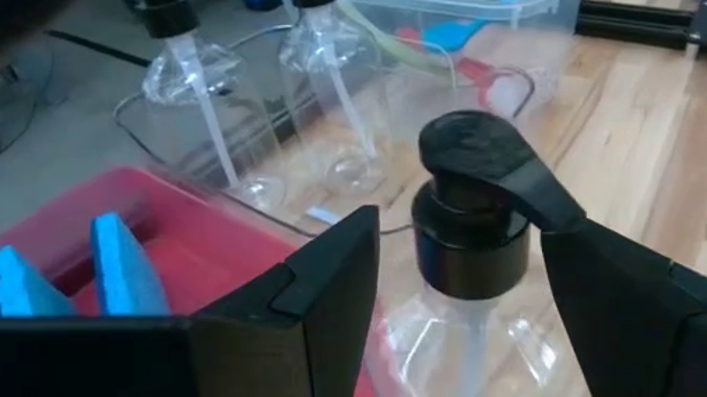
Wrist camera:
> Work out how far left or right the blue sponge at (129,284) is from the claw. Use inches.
left: 6.7
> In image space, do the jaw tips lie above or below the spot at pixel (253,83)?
below
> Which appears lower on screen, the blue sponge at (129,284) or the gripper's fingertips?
the blue sponge at (129,284)
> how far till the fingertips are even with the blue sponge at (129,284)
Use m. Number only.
0.106
